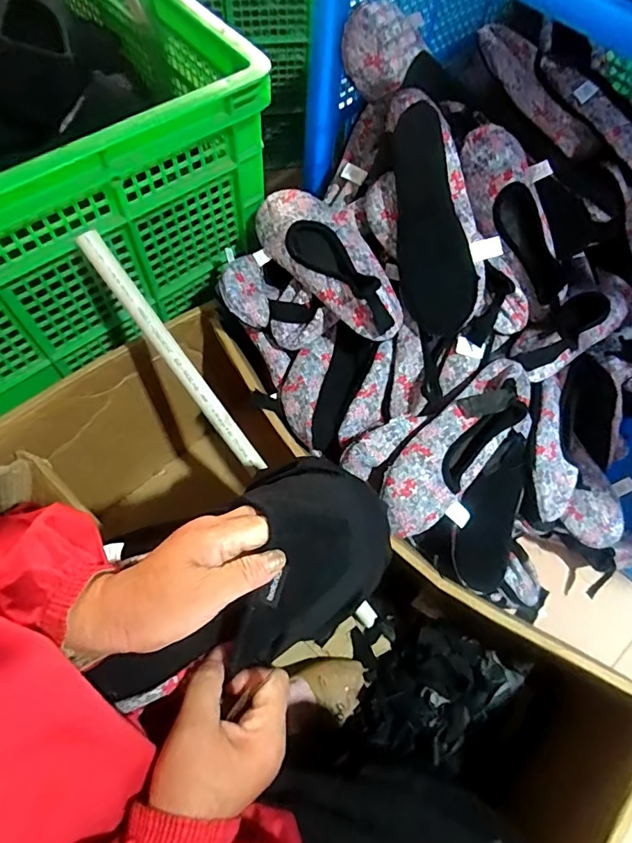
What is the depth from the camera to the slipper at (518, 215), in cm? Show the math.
Edges: (484, 124), (540, 320)
Real size across the line of sight ≈ 26.0 cm
Size in the image = √((540 − 484)² + (320 − 124)²) = 204 px
Focal length ≈ 500 px
Distance from the camera = focal length × real size / size in the image = 500 × 26.0 / 204 = 63.7 cm
